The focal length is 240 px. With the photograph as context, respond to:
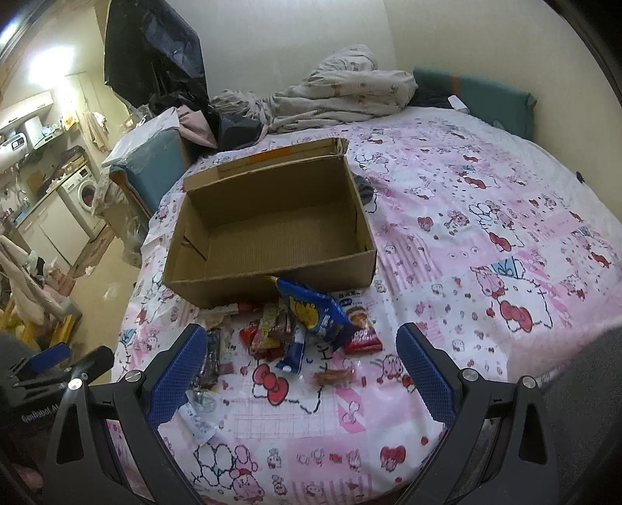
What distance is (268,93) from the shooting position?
143.5 cm

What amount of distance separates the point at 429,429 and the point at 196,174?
550 millimetres

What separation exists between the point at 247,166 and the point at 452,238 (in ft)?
1.504

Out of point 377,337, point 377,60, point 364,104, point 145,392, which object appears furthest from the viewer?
point 377,60

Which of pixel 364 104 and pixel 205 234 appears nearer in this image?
pixel 205 234

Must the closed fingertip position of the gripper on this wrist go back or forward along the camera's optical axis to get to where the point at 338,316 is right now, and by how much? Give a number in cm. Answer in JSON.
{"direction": "forward", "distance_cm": 10.5}

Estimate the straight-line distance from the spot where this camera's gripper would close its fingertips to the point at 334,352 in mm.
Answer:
168

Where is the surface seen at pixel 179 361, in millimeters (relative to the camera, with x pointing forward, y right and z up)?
(82, -49, -41)

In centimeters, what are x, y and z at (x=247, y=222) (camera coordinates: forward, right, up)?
(44.9, -10.4, 6.9)

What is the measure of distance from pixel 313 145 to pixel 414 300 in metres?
0.398

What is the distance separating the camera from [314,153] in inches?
20.02

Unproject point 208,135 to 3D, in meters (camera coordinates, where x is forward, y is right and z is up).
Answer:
(0.977, -0.441, 0.590)

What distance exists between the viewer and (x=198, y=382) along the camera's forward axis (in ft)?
0.839

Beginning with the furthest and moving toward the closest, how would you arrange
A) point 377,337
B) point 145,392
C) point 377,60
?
point 377,60
point 377,337
point 145,392

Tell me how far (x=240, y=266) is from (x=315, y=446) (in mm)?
300

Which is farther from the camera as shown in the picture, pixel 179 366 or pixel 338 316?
pixel 338 316

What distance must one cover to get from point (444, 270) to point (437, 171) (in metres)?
0.317

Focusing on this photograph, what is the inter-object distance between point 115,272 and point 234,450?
1.790 metres

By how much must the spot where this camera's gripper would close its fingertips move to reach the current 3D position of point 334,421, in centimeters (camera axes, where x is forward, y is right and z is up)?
(7.9, 3.4, -13.4)

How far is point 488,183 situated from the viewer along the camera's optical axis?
0.414m

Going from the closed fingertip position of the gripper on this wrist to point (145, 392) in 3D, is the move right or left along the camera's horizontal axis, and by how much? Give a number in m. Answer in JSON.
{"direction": "left", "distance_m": 0.054}

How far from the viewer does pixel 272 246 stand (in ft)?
1.334

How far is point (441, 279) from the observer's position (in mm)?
292

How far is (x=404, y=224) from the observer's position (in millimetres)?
383

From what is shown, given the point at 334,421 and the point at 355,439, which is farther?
the point at 334,421

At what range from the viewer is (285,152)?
0.512 metres

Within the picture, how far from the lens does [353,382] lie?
23.8 cm
